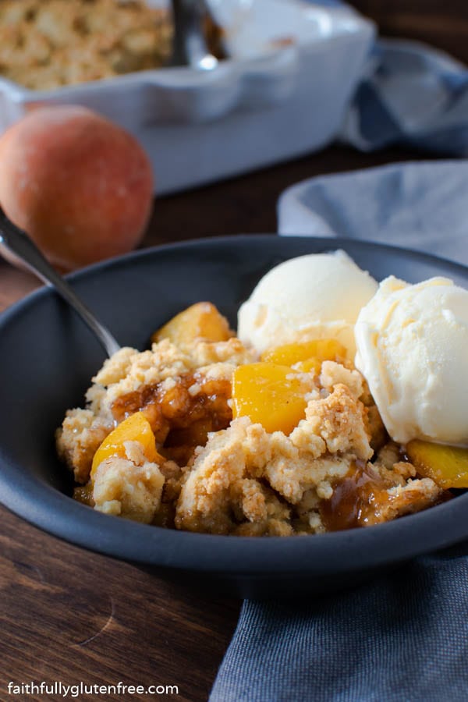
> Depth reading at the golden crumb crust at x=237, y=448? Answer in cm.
32.2 centimetres
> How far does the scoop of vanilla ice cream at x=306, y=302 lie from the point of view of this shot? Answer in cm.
39.7 centimetres
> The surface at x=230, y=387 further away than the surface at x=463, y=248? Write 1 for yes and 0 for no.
0
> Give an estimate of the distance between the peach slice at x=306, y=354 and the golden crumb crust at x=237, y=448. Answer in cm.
5.9 centimetres
